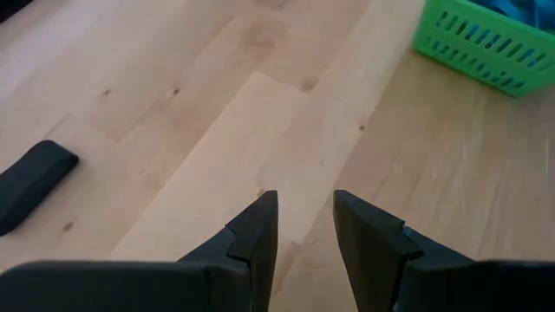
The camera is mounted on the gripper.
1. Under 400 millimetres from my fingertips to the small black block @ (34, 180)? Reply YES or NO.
YES
